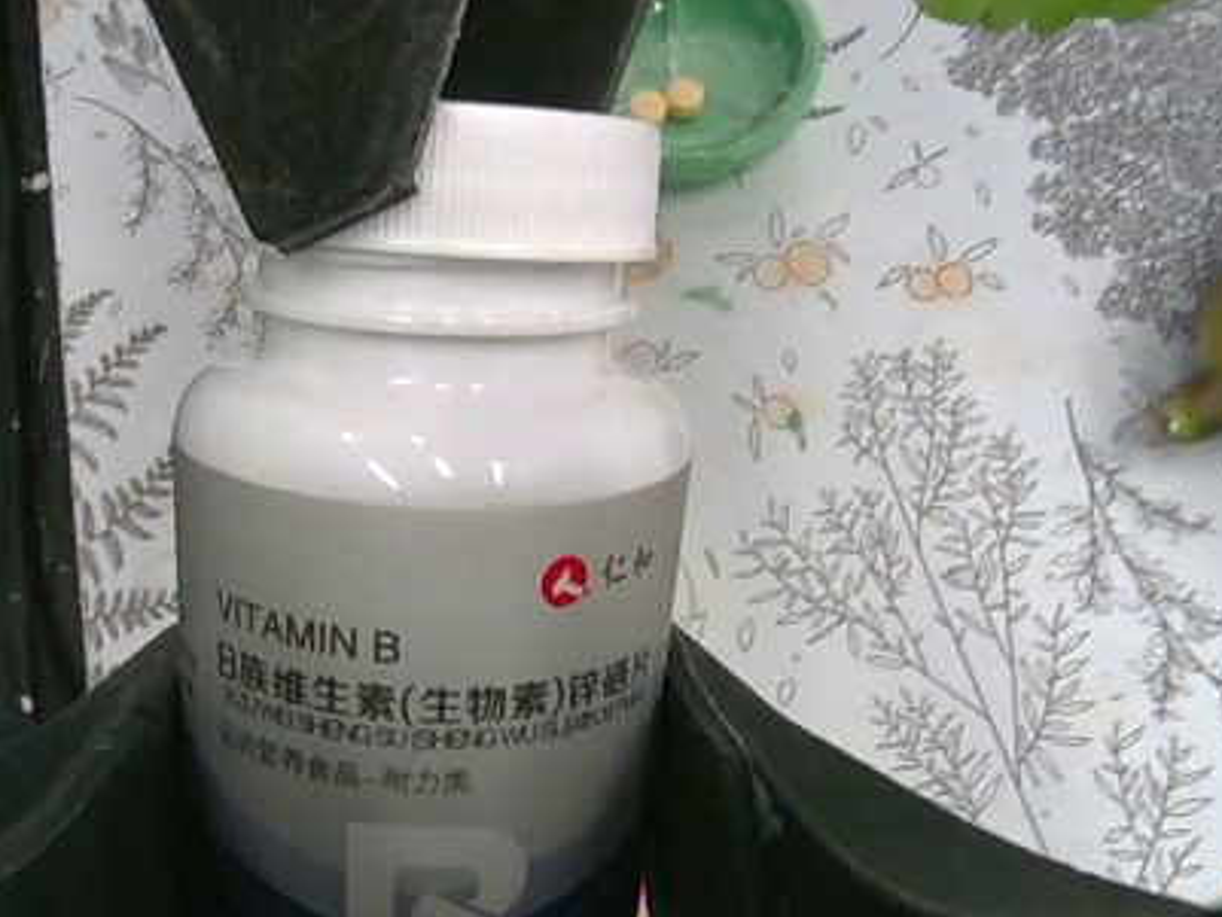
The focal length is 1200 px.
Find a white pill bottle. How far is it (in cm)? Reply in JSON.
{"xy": [431, 488], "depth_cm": 9.8}
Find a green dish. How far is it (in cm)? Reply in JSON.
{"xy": [729, 22], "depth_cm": 32.6}
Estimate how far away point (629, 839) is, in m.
0.12
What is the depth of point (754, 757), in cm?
9.9
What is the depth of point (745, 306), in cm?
30.4
